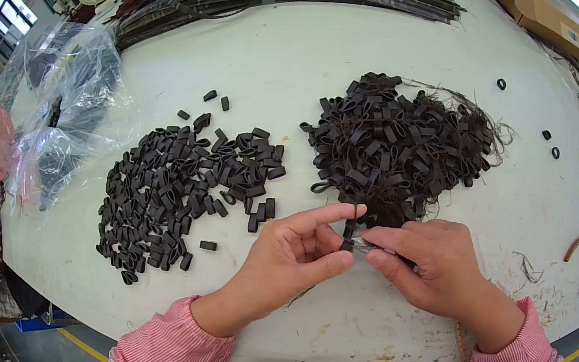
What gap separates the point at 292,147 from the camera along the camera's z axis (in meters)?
0.314

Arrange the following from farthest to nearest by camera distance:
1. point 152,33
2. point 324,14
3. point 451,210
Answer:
point 152,33, point 324,14, point 451,210

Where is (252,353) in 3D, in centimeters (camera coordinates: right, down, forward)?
(-4.8, 19.8, 23.7)

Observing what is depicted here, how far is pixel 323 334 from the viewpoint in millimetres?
236

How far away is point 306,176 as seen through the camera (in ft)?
0.973

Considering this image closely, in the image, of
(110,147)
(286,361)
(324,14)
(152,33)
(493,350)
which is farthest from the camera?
(152,33)

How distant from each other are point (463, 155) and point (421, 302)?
19.2 cm

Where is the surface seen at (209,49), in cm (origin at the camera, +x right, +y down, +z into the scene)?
(-16.0, -25.6, 42.0)

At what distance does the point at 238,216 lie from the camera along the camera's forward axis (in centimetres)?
29.4

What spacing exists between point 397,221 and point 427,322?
5.09 inches

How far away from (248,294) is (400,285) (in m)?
0.131

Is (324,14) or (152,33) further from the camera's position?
(152,33)

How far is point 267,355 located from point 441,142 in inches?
12.78

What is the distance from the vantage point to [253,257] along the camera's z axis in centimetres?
20.7

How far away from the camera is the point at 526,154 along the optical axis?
0.862ft

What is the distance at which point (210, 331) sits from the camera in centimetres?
18.8

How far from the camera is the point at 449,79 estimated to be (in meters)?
0.318

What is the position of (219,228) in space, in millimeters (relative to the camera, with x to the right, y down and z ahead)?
(-86, 56, 293)

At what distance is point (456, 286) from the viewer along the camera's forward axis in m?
0.156

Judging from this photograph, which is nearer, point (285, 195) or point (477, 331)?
point (477, 331)

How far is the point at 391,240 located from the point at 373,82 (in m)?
0.222

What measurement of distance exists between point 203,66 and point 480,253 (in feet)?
1.718

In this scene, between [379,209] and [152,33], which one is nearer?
[379,209]
